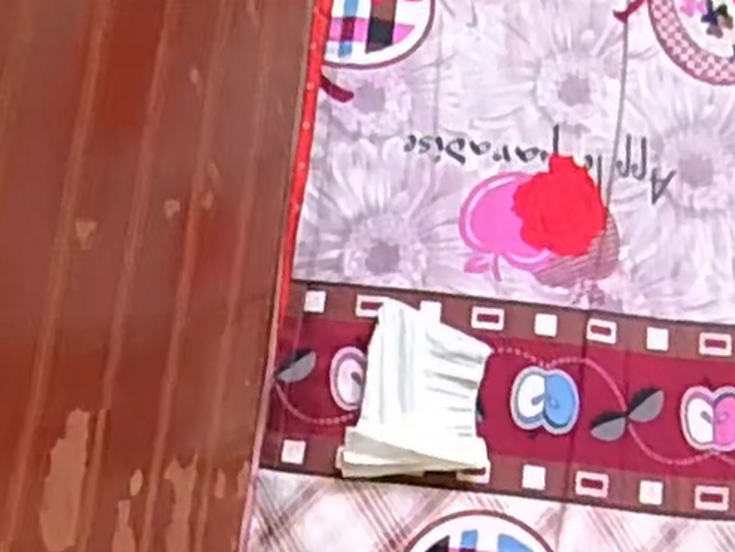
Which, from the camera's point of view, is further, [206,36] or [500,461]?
[500,461]

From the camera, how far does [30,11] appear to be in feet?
1.798

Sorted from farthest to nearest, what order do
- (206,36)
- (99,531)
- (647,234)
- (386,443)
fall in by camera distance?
(647,234)
(386,443)
(206,36)
(99,531)

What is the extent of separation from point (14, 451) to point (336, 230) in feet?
1.325

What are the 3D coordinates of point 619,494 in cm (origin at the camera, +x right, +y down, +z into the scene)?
(20.9, 18.1, 82.9)

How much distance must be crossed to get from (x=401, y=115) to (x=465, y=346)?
0.720 feet

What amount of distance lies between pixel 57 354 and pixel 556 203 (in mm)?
490

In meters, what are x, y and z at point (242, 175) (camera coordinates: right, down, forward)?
(-0.095, -0.077, 0.756)

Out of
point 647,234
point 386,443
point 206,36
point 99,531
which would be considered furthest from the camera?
point 647,234

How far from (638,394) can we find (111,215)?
1.566ft

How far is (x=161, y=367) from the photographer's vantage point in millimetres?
657

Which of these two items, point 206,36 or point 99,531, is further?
point 206,36

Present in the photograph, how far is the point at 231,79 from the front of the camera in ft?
2.447

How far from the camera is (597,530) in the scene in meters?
0.820

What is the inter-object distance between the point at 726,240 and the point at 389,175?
1.003ft

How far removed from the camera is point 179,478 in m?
0.671

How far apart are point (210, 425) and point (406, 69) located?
394mm

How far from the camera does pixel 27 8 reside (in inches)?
21.51

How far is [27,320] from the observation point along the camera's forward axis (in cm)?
54.2

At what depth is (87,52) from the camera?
0.596 meters

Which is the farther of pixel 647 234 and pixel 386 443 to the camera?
pixel 647 234

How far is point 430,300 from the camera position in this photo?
862 mm

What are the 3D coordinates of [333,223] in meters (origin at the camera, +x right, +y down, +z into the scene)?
(-0.030, -0.047, 0.877)
